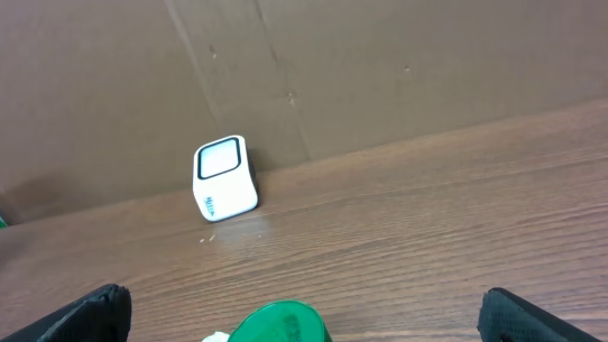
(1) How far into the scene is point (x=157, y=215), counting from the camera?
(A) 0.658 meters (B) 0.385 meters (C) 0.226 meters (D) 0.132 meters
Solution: (A) 0.658 meters
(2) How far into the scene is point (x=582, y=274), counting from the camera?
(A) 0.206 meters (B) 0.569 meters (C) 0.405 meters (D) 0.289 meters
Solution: (D) 0.289 meters
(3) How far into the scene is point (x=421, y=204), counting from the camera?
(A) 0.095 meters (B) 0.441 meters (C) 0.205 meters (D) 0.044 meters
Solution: (B) 0.441 meters
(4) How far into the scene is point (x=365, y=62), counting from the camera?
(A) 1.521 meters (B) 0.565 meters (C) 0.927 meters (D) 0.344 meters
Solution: (B) 0.565 meters
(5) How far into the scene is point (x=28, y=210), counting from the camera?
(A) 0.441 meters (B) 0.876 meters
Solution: (B) 0.876 meters
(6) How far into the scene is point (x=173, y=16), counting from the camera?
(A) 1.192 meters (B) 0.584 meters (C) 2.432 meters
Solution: (B) 0.584 meters
